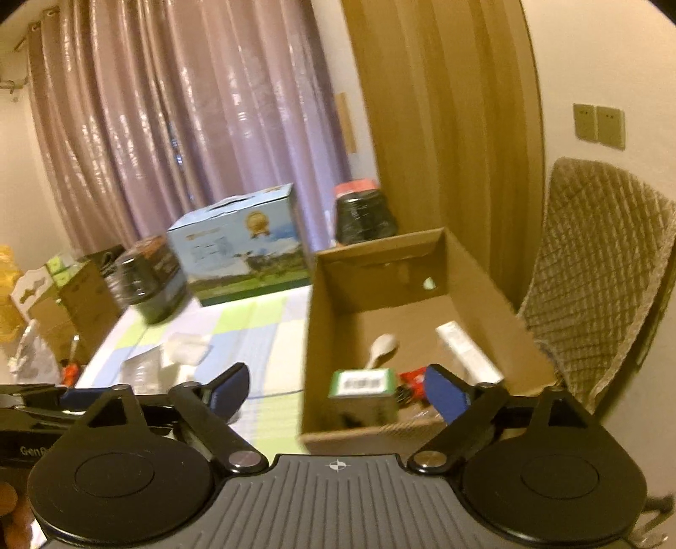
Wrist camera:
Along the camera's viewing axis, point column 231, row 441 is 6cm out.
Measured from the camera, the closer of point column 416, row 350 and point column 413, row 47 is point column 416, row 350.
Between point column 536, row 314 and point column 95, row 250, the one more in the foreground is point column 536, row 314.
